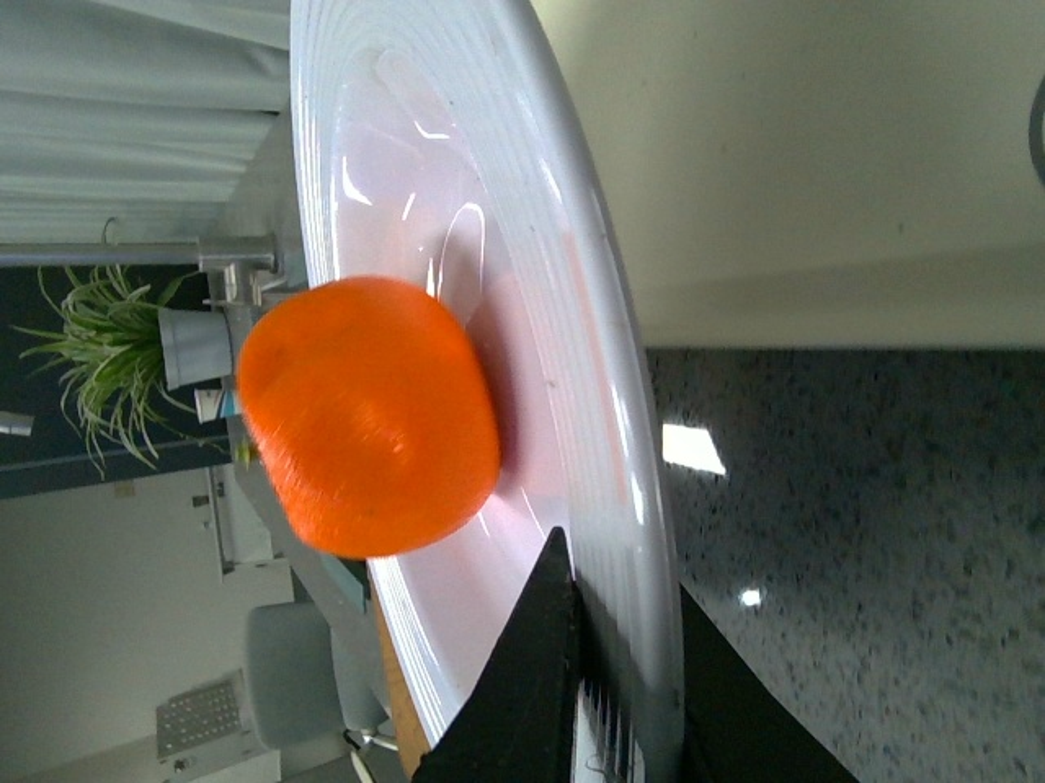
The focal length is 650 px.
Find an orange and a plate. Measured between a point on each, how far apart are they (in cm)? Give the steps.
Orange: at (368, 408), depth ≈ 14.1 cm
Plate: at (448, 175), depth ≈ 15.3 cm
Offset across the image ≈ 5.7 cm
Depth offset = 15.3 - 14.1 = 1.2 cm
Distance = √(offset across the image² + depth offset²) = √(5.7² + 1.2²) = 5.8 cm
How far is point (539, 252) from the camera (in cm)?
7.1
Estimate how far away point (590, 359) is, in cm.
6.6
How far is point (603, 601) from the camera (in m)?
0.08
